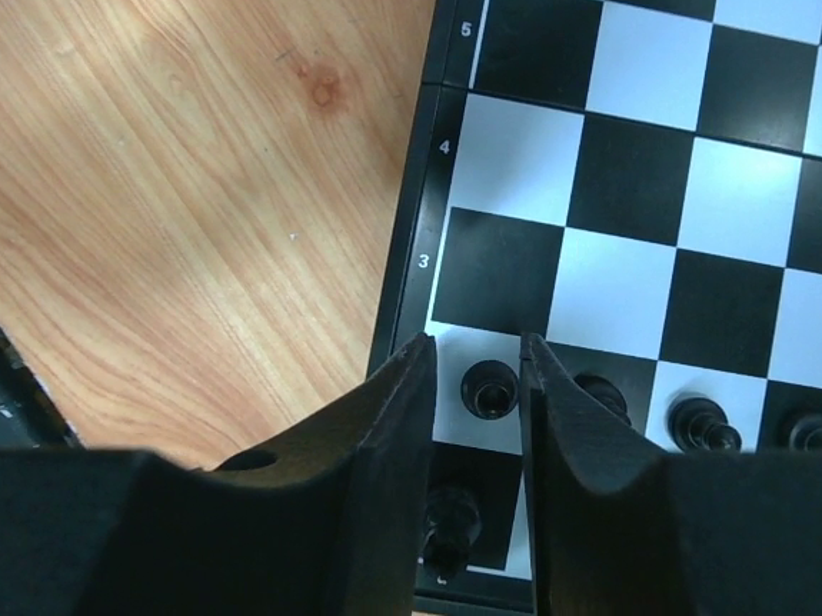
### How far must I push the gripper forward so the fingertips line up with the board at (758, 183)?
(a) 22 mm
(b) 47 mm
b

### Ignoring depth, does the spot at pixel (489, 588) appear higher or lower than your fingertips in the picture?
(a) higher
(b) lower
b

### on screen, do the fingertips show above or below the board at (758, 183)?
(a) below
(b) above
a

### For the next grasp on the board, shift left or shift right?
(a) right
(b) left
a

